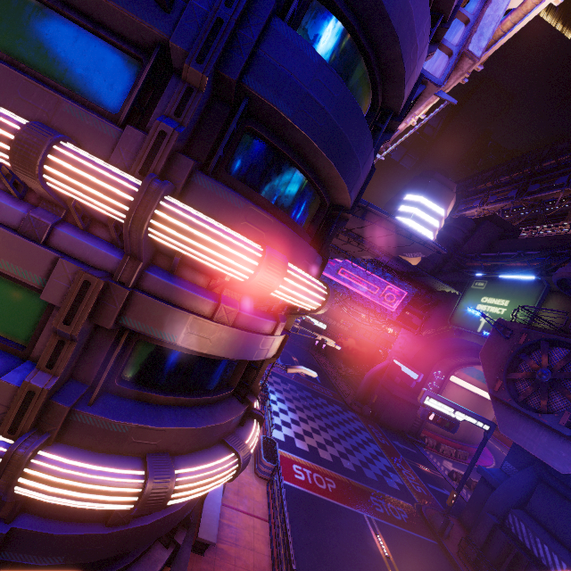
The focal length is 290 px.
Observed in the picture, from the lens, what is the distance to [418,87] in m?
9.06

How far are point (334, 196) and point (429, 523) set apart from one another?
2091 cm

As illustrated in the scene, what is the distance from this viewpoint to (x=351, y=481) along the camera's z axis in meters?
17.9

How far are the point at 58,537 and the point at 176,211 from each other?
638cm

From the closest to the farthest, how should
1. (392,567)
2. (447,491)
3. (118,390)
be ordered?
(118,390)
(392,567)
(447,491)

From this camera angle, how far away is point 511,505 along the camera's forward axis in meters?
16.5

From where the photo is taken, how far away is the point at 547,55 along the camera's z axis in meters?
60.6

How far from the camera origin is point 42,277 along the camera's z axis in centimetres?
480

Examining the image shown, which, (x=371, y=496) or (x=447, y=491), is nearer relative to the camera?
(x=371, y=496)

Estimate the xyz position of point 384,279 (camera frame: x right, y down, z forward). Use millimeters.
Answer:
(10627, -620, 30500)

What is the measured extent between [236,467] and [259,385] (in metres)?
2.35

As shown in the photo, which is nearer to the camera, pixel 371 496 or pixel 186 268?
pixel 186 268

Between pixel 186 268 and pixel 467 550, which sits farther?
pixel 467 550

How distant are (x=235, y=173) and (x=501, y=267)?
3062 cm

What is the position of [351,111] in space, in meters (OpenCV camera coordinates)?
(1.36, -3.63, 5.93)

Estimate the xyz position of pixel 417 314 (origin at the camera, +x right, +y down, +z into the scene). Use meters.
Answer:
(15.21, 3.35, 33.00)

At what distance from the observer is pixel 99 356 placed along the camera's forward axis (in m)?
5.39

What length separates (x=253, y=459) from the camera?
1496 centimetres

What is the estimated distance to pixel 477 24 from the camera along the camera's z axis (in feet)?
29.3

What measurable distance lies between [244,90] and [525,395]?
1822cm

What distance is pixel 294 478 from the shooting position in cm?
1548

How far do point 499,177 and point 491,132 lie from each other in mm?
34995

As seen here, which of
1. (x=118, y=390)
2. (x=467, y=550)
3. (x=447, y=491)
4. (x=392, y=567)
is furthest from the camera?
(x=447, y=491)
